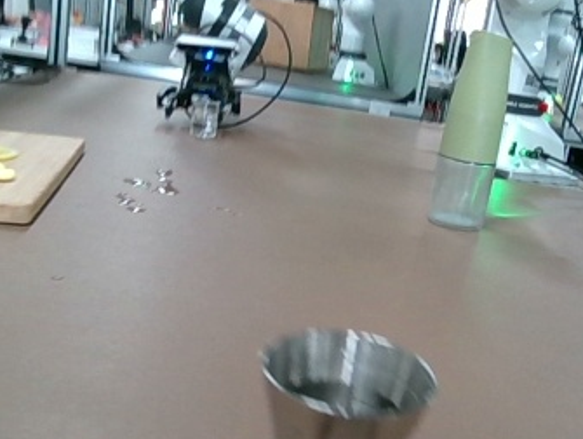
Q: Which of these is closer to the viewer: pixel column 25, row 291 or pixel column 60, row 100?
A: Pixel column 25, row 291 is closer.
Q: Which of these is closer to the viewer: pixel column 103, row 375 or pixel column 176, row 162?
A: Pixel column 103, row 375 is closer.
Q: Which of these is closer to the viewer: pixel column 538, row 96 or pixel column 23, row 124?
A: Pixel column 23, row 124 is closer.
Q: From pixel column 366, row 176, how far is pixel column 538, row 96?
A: Roughly 44 cm in a straight line.
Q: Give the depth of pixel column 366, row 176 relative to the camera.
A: It's about 104 cm away.
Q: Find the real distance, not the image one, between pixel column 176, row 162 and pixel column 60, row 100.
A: It comes to 53 cm.
